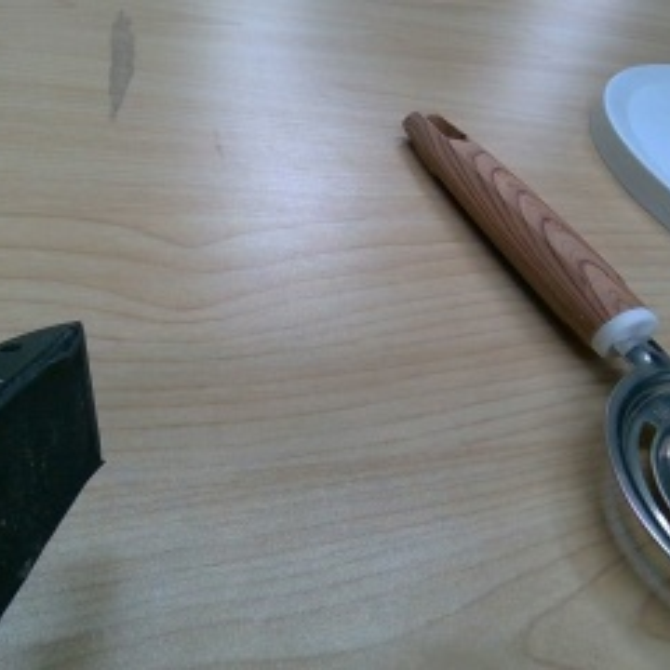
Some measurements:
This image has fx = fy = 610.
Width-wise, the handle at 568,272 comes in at 2.1cm.
